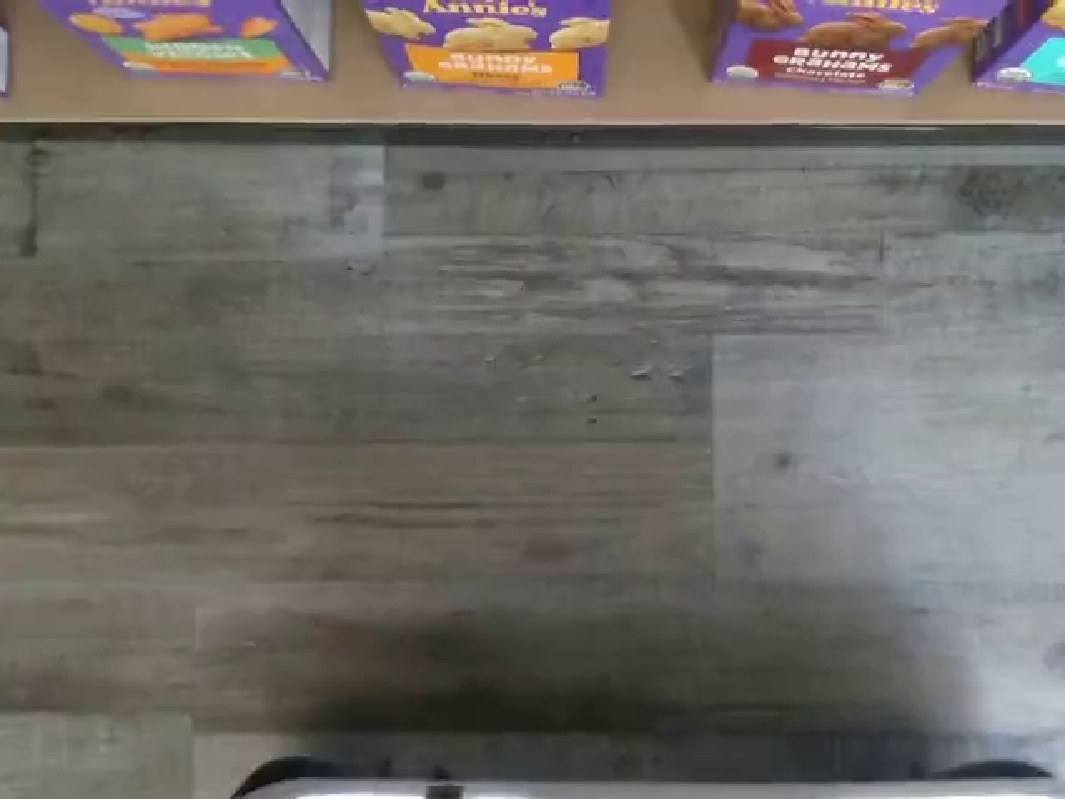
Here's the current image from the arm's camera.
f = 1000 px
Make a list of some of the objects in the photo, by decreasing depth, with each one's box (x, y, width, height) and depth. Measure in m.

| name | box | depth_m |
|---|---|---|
| purple snack box | [714, 0, 291, 97] | 0.597 |
| purple snack box | [363, 0, 248, 97] | 0.592 |

